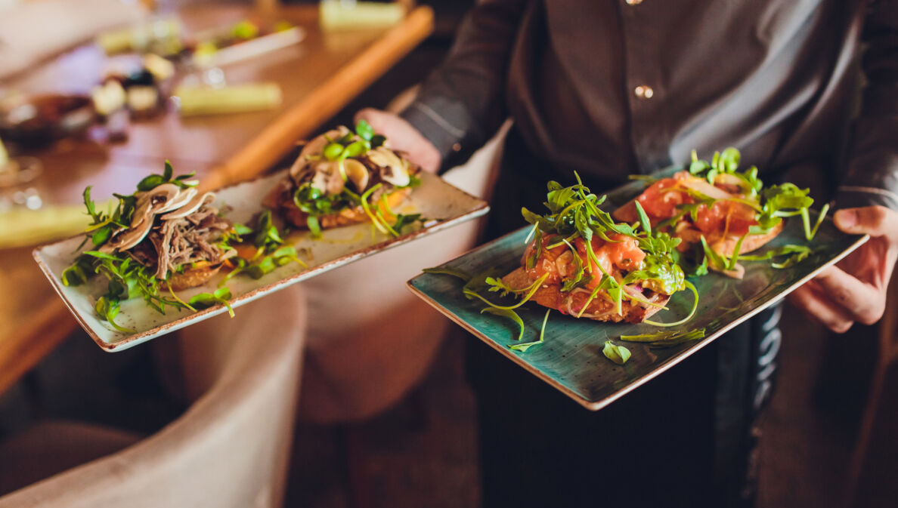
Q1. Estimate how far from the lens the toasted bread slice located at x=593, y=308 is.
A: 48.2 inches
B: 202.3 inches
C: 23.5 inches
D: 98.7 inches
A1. C

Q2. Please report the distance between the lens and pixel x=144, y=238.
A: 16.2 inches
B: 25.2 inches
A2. B

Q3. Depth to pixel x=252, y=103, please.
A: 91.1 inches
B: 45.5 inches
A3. B

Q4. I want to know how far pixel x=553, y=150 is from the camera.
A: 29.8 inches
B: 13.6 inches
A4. A

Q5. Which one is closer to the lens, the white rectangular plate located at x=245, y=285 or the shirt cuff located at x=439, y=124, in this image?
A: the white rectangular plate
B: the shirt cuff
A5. A

